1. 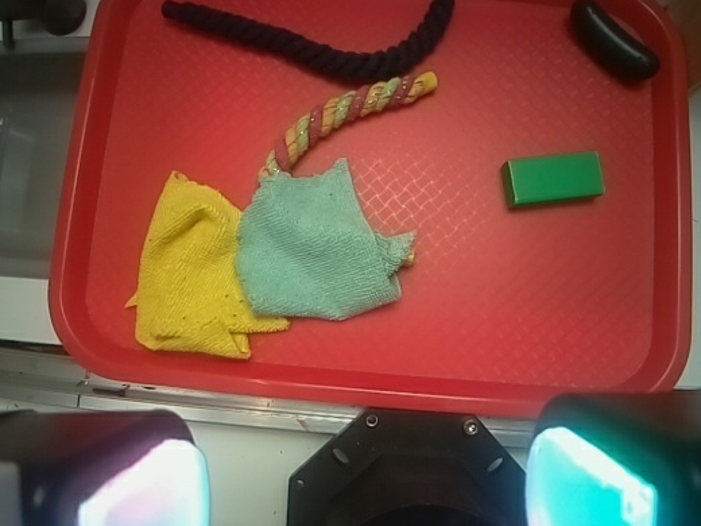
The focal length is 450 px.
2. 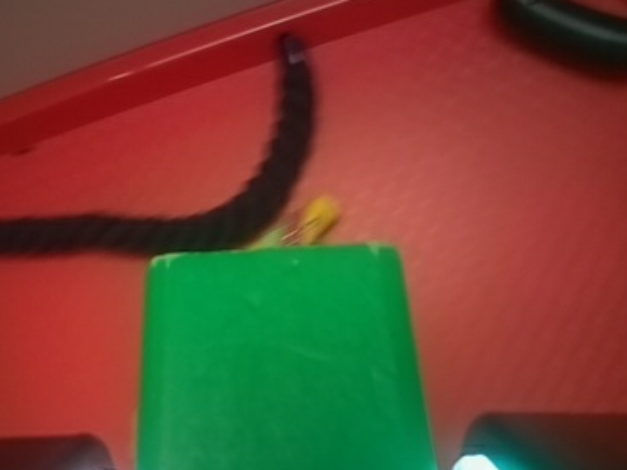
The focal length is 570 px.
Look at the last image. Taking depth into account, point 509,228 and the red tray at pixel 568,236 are 0.9 inches apart.
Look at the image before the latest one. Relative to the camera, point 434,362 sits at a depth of 11.1 inches.
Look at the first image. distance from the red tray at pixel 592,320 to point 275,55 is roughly 11.0 inches
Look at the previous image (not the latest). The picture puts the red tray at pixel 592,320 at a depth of 11.2 inches.
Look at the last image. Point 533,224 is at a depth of 9.5 inches.
